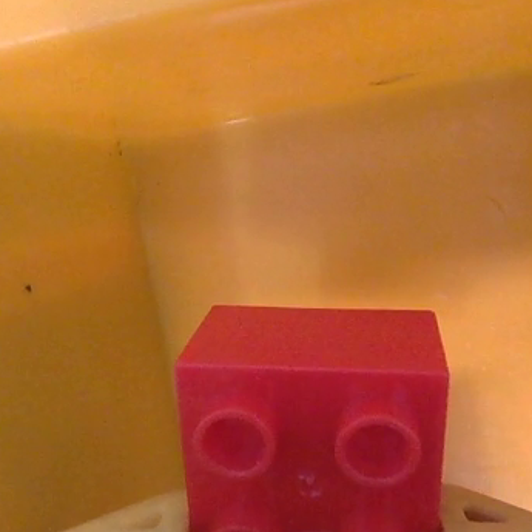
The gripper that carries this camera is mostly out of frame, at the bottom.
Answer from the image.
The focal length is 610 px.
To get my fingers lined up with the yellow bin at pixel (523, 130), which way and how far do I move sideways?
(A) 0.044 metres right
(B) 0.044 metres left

(A)

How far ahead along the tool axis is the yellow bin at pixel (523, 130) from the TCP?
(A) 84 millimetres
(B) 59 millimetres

(B)

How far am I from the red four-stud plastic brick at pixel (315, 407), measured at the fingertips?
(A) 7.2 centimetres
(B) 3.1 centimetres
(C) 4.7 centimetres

(B)

